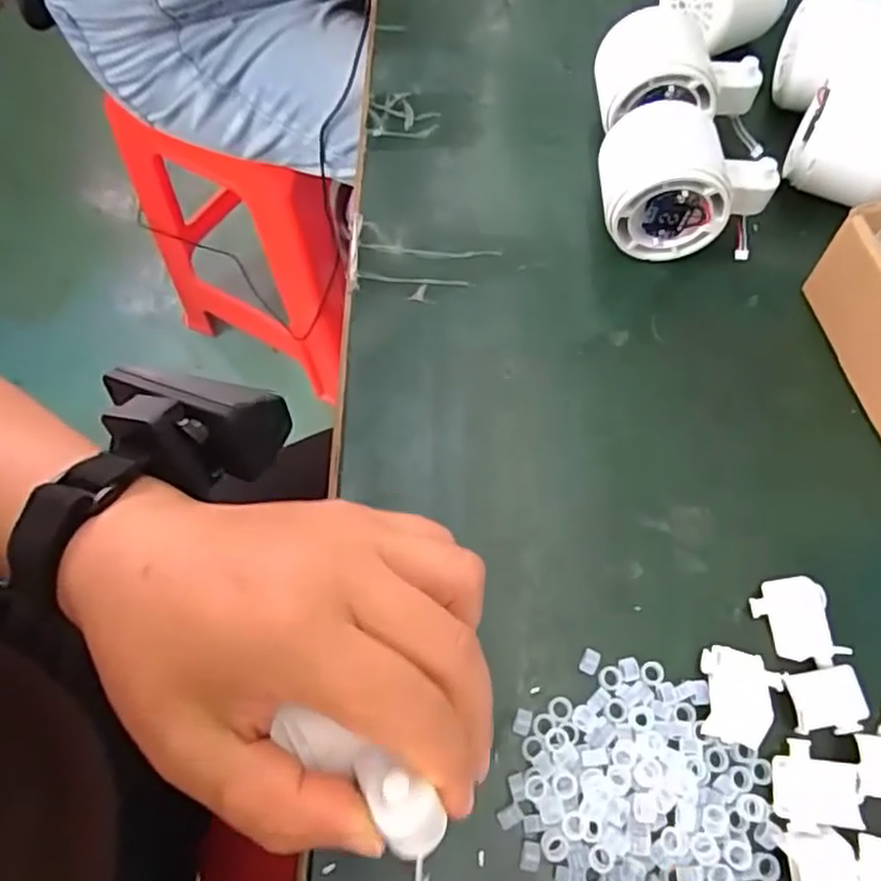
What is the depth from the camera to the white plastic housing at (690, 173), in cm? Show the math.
Edge pixels: (598, 177), (780, 177)
Physical span parallel to the image plane ≈ 8.9 cm
Span in the image = 780 - 598 = 182 px
Focal length ≈ 680 px
Distance from the camera = focal length × physical span / span in the image = 680 × 8.9 / 182 = 33.3 cm
